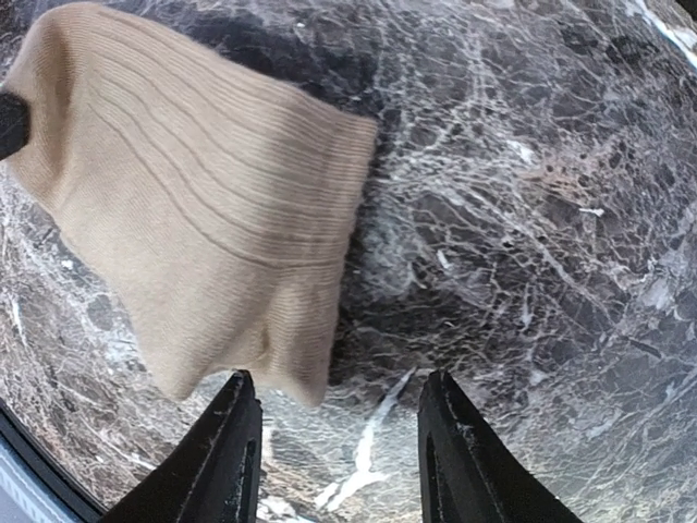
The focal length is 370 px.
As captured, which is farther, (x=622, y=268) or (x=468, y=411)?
(x=622, y=268)

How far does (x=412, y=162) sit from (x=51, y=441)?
0.24m

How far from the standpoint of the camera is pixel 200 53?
0.273ft

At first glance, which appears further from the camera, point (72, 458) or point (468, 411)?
point (72, 458)

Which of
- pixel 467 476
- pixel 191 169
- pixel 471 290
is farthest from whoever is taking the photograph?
pixel 471 290

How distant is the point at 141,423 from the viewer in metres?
0.14

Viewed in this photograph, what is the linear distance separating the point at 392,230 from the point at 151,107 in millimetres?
78

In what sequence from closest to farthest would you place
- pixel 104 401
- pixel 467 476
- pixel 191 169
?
pixel 467 476, pixel 191 169, pixel 104 401

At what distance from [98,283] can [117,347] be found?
0.03 metres

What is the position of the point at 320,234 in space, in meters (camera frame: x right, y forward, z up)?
(-0.004, 0.093, 0.007)

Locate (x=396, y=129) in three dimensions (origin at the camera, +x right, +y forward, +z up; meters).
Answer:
(0.017, 0.104, 0.039)

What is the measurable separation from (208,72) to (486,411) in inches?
5.10

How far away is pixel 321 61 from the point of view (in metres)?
0.10

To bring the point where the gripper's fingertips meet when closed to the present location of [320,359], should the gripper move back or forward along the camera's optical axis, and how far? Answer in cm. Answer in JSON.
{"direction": "forward", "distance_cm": 2.4}

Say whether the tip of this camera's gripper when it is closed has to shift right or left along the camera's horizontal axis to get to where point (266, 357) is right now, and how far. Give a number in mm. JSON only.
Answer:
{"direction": "left", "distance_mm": 21}

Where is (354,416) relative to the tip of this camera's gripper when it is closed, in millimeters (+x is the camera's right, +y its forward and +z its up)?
(5, 38, -22)

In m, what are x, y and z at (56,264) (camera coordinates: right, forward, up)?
(-0.130, 0.139, -0.001)

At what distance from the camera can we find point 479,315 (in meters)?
0.11

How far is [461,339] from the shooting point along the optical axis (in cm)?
10.8

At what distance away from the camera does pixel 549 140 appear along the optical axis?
9.5cm

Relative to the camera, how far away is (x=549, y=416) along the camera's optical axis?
10.5 centimetres

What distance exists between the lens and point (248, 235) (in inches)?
3.32

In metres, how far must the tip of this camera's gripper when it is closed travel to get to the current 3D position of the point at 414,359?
0.04

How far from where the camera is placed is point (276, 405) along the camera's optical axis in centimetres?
12.4

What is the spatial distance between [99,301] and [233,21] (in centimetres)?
12.2

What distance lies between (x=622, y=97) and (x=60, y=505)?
37.3 cm
